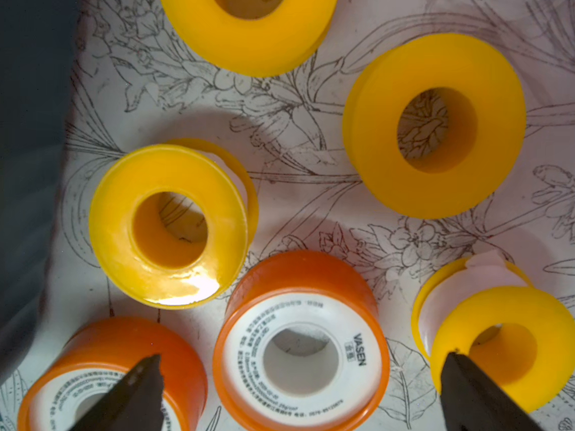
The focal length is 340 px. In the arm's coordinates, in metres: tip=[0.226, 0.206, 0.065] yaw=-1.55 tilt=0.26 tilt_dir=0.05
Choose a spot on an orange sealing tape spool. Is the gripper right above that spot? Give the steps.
Orange sealing tape spool: pixel (302, 347)
Where the gripper would land: (305, 313)
Gap right in the picture ~ -0.002 m
Gap up in the picture ~ -0.027 m
Picture right, in the arm's axes = (cos(yaw), sin(yaw)) = (cos(-1.55), sin(-1.55)) = (0.021, -1.000)
Picture up, in the arm's axes = (-sin(yaw), cos(yaw)) = (1.000, 0.021)
Move = gap right * picture right + gap up * picture up = -0.002 * (0.021, -1.000) + (-0.027) * (1.000, 0.021) = (-0.027, 0.001) m
Target = tip + move = (0.226, 0.206) + (-0.027, 0.001) = (0.199, 0.207) m
Distance to move = sqrt((-0.027)**2 + 0.001**2) = 0.027 m
Lined up (within 0.02 m)? 0.027 >= 0.02, so no
